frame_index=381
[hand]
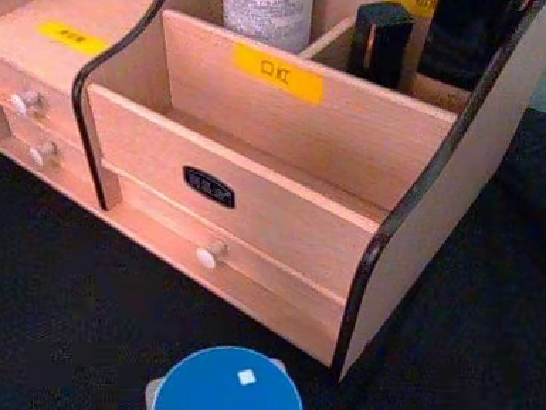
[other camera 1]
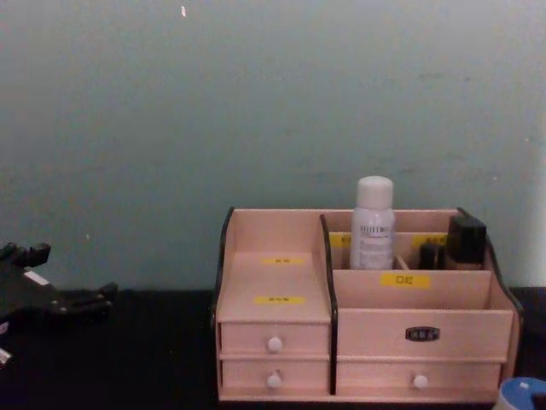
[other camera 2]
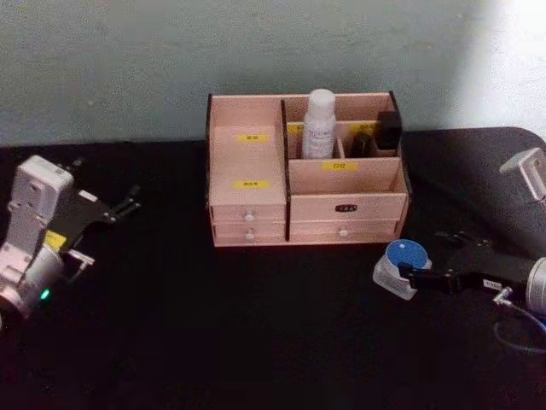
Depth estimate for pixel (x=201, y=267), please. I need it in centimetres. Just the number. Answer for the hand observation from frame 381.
29.7

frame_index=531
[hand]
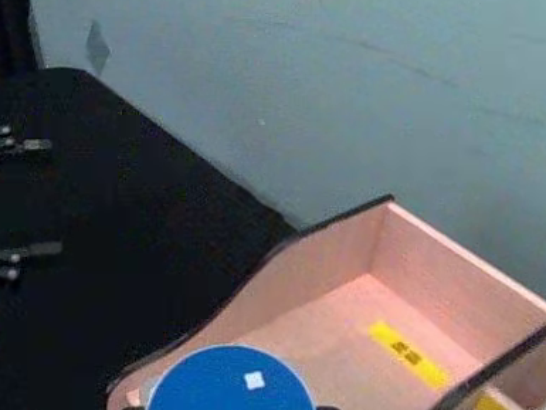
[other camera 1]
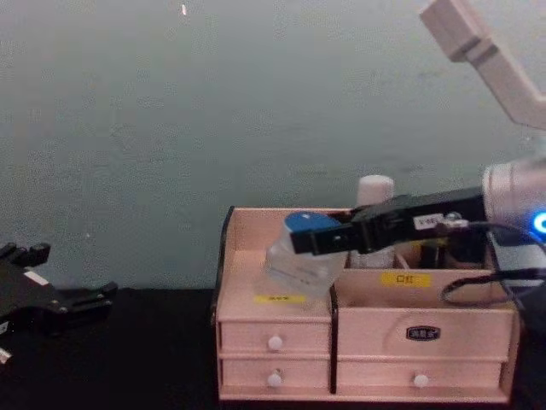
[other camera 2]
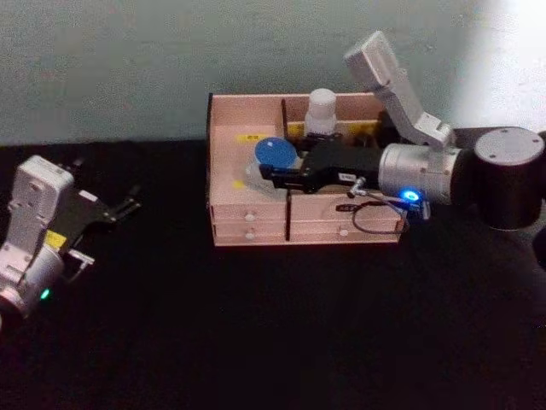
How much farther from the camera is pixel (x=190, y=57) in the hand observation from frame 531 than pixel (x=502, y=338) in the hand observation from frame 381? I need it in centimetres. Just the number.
30.0

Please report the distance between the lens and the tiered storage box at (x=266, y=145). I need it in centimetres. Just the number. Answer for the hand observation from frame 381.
30.3

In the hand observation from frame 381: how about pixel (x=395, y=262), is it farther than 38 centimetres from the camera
no

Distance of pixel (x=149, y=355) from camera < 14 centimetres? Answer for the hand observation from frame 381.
no

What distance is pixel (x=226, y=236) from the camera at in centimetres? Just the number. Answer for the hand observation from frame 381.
26.8

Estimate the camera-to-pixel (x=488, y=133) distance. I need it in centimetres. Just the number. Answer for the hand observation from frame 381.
27.2

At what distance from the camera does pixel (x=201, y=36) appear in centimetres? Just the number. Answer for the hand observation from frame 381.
28.4

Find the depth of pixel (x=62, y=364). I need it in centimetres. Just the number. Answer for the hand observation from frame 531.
37.7

